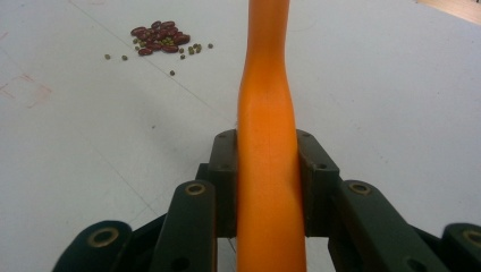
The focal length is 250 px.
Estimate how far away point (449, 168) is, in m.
0.19
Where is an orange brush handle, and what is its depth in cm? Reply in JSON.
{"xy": [271, 247], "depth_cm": 7.3}
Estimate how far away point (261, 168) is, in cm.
8.4
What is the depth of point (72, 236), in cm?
16.5
